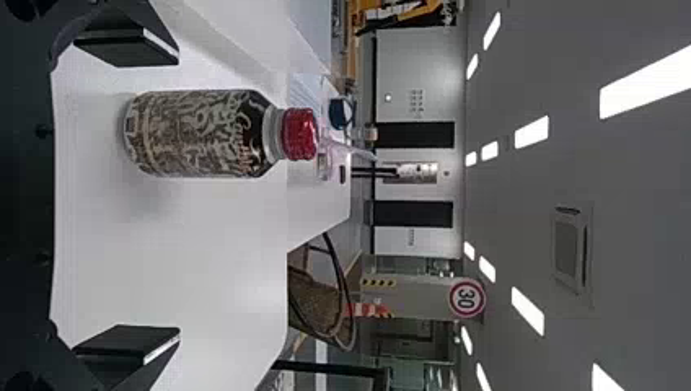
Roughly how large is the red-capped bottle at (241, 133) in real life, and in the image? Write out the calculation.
Physical size ≈ 13.3 cm
Edges: (124, 133), (316, 133)
Size in pixels = 316 - 124 = 192 px
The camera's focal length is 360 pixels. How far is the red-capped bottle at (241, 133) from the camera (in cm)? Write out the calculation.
Depth = focal length * physical size / size in pixels = 360 * 13.3 / 192 = 24.9 cm
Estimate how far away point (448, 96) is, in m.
8.833
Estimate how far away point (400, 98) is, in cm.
896.4
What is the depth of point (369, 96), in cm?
899.9
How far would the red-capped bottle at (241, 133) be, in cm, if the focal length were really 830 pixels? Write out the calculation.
Depth = focal length * physical size / size in pixels = 830 * 13.3 / 192 = 57.5 cm
